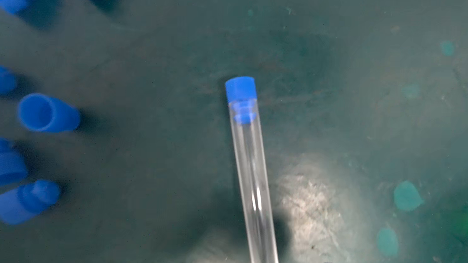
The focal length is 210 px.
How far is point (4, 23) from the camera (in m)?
0.105
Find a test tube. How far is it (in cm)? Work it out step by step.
Position in the image: (242, 98)
Endpoints: (244, 219), (272, 215)
Size in the image = √((272 - 244)² + (219 - 215)²) = 28 px
Actual size ≈ 1.6 cm
Distance = focal length · actual size / size in the image = 210 · 1.6 / 28 = 12.0 cm
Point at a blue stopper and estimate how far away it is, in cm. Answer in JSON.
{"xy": [45, 114], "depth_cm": 10.0}
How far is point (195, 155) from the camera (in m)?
0.117
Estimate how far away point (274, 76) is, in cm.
11.9
